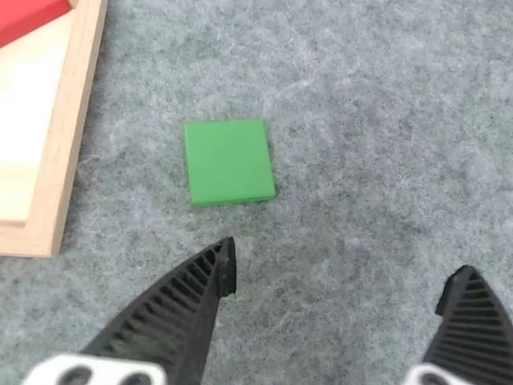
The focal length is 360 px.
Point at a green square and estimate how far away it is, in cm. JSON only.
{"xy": [229, 161], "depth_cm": 15.6}
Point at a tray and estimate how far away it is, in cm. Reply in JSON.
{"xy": [68, 144], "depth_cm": 14.5}
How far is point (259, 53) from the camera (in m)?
0.183
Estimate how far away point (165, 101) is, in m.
0.168
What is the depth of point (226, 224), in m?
0.157
